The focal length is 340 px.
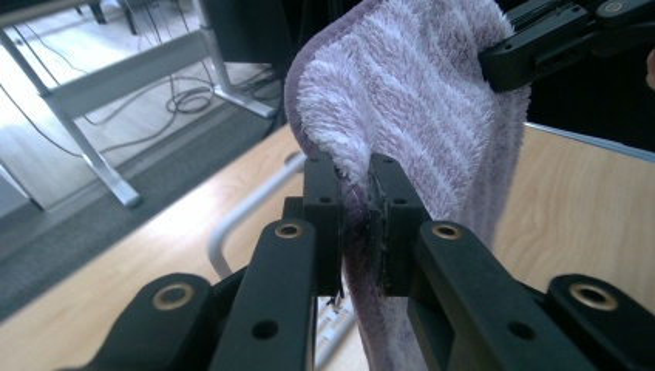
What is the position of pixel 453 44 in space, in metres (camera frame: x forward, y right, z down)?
(0.144, 0.054, -0.061)

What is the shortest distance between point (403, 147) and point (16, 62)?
156.7 centimetres

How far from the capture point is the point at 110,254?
395 mm

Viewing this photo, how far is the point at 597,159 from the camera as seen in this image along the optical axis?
43.4 centimetres

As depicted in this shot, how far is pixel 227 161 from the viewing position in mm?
1516

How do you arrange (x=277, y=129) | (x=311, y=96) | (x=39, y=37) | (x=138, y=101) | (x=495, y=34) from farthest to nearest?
1. (x=39, y=37)
2. (x=138, y=101)
3. (x=277, y=129)
4. (x=495, y=34)
5. (x=311, y=96)

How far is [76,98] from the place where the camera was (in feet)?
4.455

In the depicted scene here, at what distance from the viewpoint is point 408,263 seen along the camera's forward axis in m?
0.084

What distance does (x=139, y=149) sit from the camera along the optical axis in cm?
163.9

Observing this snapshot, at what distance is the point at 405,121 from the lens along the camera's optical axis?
129 mm

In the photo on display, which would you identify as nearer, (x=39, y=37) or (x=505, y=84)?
(x=505, y=84)

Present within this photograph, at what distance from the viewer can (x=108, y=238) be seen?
1244 mm

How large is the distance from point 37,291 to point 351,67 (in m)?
1.437

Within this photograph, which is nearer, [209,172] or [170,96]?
[209,172]

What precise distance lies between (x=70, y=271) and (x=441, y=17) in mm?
1432

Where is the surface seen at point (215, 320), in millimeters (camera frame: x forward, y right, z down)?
(64, -21, 26)

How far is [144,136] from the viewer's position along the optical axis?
1.709m

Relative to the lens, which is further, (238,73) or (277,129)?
(238,73)

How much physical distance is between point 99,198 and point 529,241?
1.570 m

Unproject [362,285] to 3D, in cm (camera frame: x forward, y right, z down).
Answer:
(10.1, 1.0, 3.0)

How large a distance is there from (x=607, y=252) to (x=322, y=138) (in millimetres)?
376

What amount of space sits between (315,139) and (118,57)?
9.489ft

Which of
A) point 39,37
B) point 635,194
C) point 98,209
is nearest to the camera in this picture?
point 635,194
